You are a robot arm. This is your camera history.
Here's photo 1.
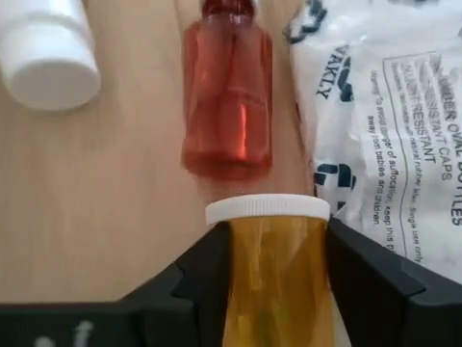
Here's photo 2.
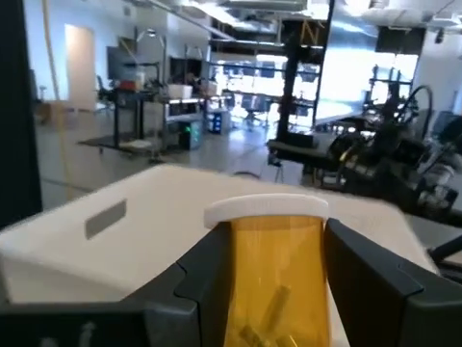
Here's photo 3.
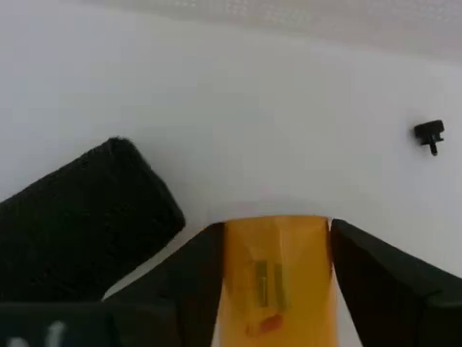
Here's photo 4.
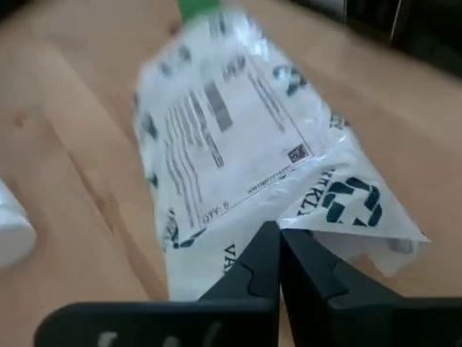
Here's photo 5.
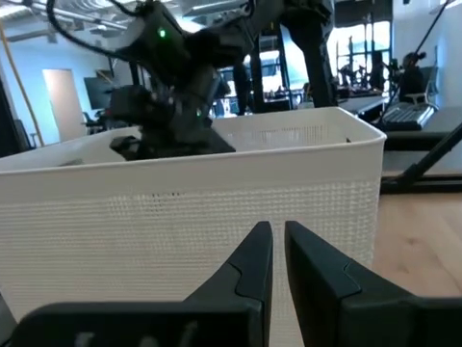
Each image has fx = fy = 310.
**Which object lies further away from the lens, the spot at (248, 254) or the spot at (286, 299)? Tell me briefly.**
The spot at (286, 299) is deeper.

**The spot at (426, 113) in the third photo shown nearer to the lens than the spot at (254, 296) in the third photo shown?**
No

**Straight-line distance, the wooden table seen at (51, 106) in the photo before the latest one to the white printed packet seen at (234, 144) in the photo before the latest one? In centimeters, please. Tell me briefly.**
23.0 cm or so.

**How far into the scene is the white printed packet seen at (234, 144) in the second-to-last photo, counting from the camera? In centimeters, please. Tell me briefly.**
Depth: 15.7 cm.

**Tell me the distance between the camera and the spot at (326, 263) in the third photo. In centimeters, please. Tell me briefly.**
About 9.4 cm from the camera.

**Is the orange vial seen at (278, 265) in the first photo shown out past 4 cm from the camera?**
Yes

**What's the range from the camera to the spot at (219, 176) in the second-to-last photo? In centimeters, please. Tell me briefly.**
It's about 15.2 cm away.

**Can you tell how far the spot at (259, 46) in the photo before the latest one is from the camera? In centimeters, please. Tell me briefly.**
Around 18.1 cm.

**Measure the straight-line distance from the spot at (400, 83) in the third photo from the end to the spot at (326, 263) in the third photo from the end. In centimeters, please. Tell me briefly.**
~8.0 cm

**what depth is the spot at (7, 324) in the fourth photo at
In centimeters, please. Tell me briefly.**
I'd estimate 20.2 cm.

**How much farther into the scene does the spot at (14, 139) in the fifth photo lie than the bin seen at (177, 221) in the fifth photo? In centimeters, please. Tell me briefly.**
Roughly 199.3 cm.

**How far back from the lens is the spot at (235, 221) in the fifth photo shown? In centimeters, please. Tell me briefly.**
Roughly 22.0 cm.

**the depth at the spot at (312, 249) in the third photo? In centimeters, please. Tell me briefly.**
About 9.1 cm from the camera.

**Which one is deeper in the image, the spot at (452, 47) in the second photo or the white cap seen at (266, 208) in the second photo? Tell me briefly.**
The spot at (452, 47) in the second photo is further.

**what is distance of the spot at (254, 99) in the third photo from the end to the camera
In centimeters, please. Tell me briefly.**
About 11.6 cm from the camera.

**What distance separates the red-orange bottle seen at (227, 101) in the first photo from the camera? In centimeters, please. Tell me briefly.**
The depth is 11.9 cm.

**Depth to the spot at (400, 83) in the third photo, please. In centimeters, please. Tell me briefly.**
Roughly 12.2 cm.

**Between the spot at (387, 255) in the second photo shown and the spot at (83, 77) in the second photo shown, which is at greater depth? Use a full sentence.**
That would be the spot at (83, 77) in the second photo shown.

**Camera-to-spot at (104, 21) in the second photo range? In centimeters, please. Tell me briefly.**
That's 487.8 cm.

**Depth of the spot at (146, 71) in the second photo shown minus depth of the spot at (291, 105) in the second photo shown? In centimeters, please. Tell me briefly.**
Roughly 263.3 cm farther from the camera.

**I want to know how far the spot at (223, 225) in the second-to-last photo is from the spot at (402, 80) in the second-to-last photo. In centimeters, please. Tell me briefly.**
It's about 15.9 cm.

